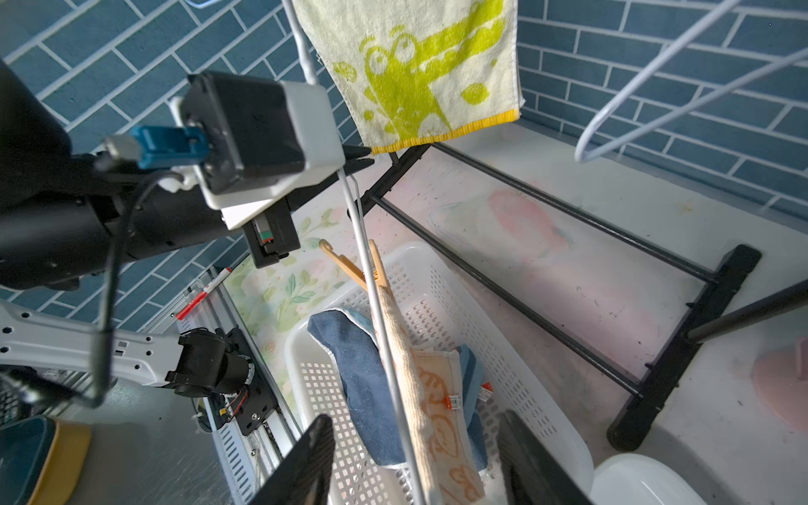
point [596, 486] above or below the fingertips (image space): Below.
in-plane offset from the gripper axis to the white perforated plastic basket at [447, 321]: Right: 6.3 cm, down: 20.7 cm.
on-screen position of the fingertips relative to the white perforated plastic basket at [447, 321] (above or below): Below.
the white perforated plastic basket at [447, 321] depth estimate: 47.4 cm.
